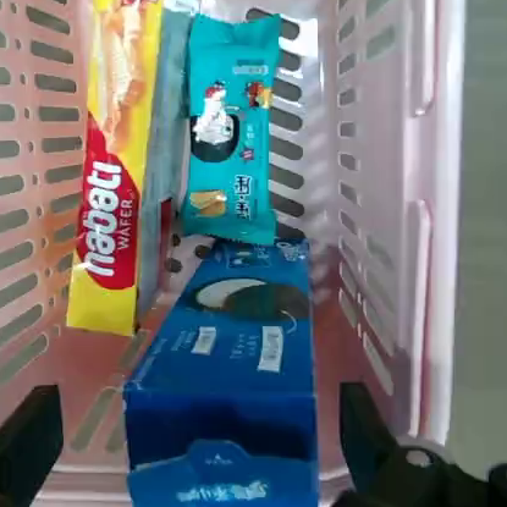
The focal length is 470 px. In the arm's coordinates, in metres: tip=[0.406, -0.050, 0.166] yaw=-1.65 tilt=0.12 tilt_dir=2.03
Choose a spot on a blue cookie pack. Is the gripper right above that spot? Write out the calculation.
Blue cookie pack: pixel (230, 379)
Spot straight below the gripper: (205, 386)
Error right in the picture ≈ 0.009 m
Error up in the picture ≈ 0.008 m
Picture right, in the arm's axes = (cos(yaw), sin(yaw)) = (cos(-1.65), sin(-1.65)) = (-0.079, -0.997)
Picture up, in the arm's axes = (-sin(yaw), cos(yaw)) = (0.997, -0.079)
Move = error right × picture right + error up × picture up = 0.009 × (-0.079, -0.997) + 0.008 × (0.997, -0.079) = (0.007, -0.010) m
Goal = tip + move = (0.406, -0.050) + (0.007, -0.010) = (0.413, -0.060) m
Distance to move = √(0.007² + (-0.010)²) = 0.012 m
Lined up (within 0.02 m)? 0.012 < 0.02, so yes
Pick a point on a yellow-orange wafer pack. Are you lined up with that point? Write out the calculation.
Yellow-orange wafer pack: pixel (121, 170)
Spot straight below the gripper: (205, 386)
Error right in the picture ≈ -0.046 m
Error up in the picture ≈ 0.067 m
Picture right, in the arm's axes = (cos(yaw), sin(yaw)) = (cos(-1.65), sin(-1.65)) = (-0.079, -0.997)
Picture up, in the arm's axes = (-sin(yaw), cos(yaw)) = (0.997, -0.079)
Move = error right × picture right + error up × picture up = -0.046 × (-0.079, -0.997) + 0.067 × (0.997, -0.079) = (0.070, 0.041) m
Goal = tip + move = (0.406, -0.050) + (0.070, 0.041) = (0.476, -0.009) m
Distance to move = √(0.070² + 0.041²) = 0.081 m
Lined up (within 0.02 m)? 0.081 ≥ 0.02, so no
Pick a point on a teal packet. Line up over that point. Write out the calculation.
Teal packet: pixel (230, 145)
Spot straight below the gripper: (205, 386)
Error right in the picture ≈ -0.005 m (measured parallel to the ground, though from here the point appears right of the landing spot)
Error up in the picture ≈ 0.075 m
Picture right, in the arm's axes = (cos(yaw), sin(yaw)) = (cos(-1.65), sin(-1.65)) = (-0.079, -0.997)
Picture up, in the arm's axes = (-sin(yaw), cos(yaw)) = (0.997, -0.079)
Move = error right × picture right + error up × picture up = -0.005 × (-0.079, -0.997) + 0.075 × (0.997, -0.079) = (0.075, -0.001) m
Goal = tip + move = (0.406, -0.050) + (0.075, -0.001) = (0.481, -0.051) m
Distance to move = √(0.075² + (-0.001)²) = 0.075 m
Already lined up (within 0.02 m)? 0.075 ≥ 0.02, so no
